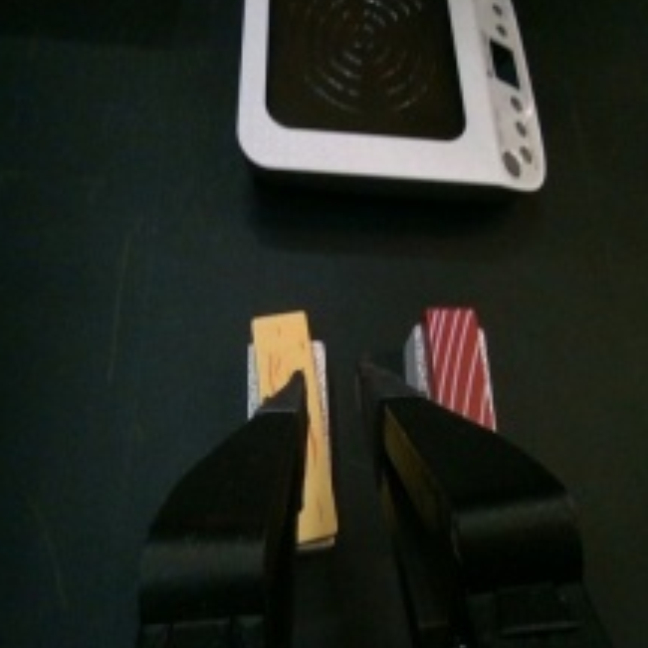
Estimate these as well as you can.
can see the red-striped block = Yes.
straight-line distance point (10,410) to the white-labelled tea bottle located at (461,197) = No white-labelled tea bottle in view.
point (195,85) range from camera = 28.2 cm.
